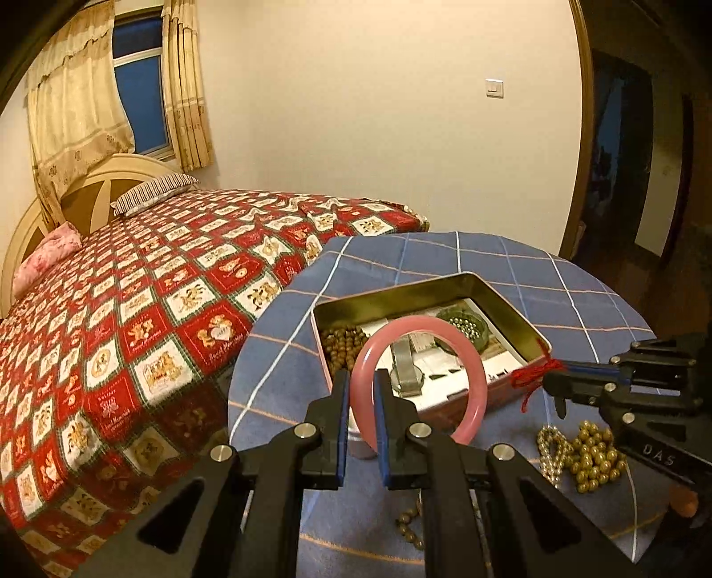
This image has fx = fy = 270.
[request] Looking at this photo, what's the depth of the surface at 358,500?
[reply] The surface at 358,500 sits about 15.7 cm away.
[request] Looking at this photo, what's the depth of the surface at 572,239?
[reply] The surface at 572,239 sits about 104.8 cm away.
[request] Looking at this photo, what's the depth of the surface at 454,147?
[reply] The surface at 454,147 sits about 118.2 cm away.
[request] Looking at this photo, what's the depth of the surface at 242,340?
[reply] The surface at 242,340 sits about 34.1 cm away.
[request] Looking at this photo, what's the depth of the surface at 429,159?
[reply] The surface at 429,159 sits about 130.0 cm away.
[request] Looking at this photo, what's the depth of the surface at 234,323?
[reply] The surface at 234,323 sits about 34.5 cm away.
